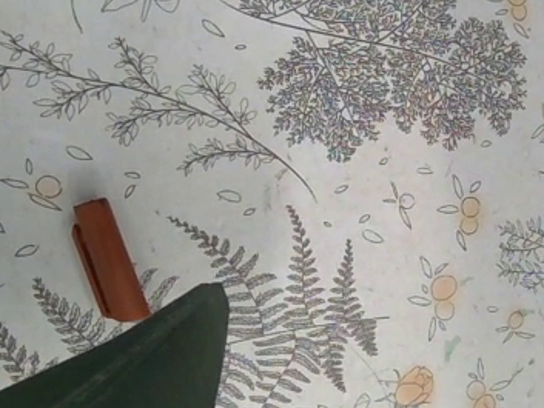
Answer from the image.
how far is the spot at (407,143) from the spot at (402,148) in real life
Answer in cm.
The distance is about 0.3 centimetres.

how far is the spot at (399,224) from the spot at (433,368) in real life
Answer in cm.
The distance is about 6.5 centimetres.

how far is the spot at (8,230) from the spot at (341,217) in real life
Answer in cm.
The distance is about 11.3 centimetres.

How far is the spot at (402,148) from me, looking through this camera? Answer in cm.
The depth is 26.5 centimetres.

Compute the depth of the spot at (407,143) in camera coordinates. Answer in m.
It's roughly 0.266 metres from the lens.

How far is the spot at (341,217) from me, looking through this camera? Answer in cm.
Estimated at 25.9 centimetres.

